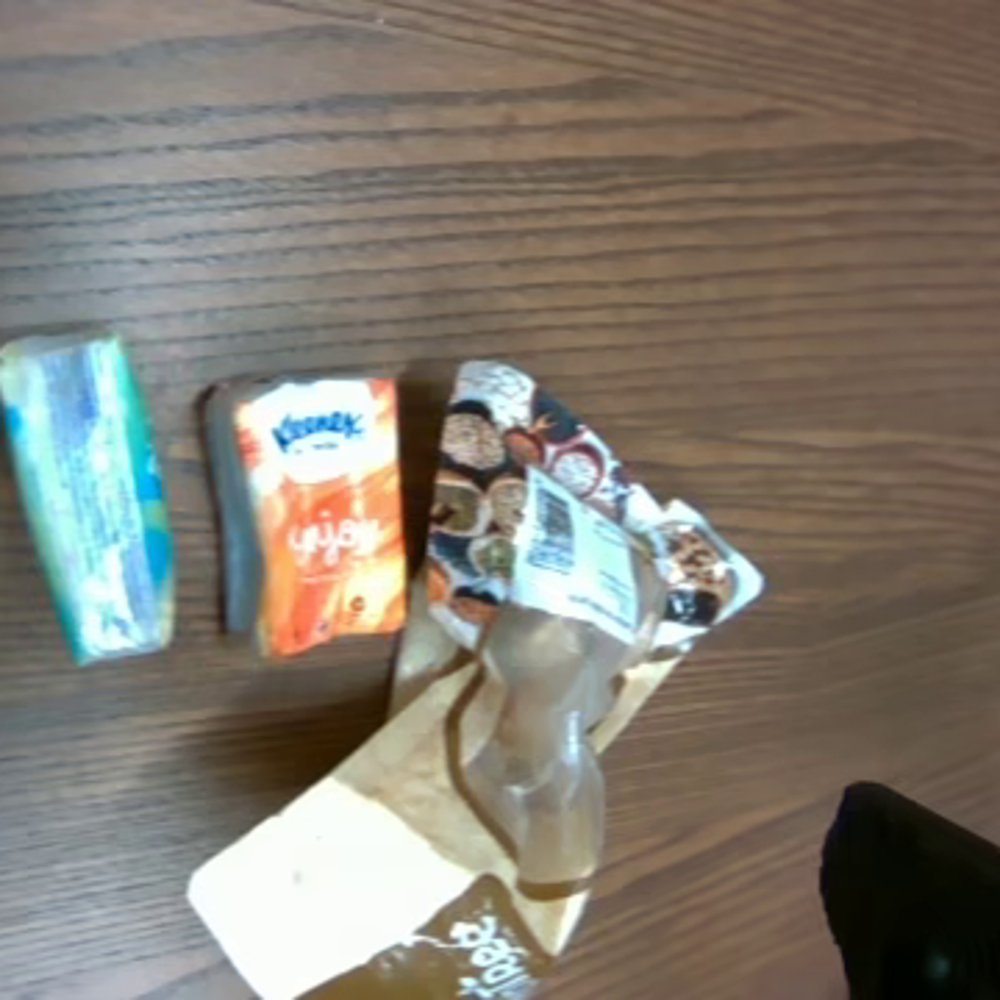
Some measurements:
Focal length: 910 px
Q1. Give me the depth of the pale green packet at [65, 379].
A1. The pale green packet at [65, 379] sits about 0.195 metres away.

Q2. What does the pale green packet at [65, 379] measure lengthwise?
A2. Approximately 0.073 metres.

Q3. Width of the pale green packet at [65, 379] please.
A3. About 0.029 metres across.

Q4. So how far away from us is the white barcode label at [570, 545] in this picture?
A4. Close to 0.251 metres.

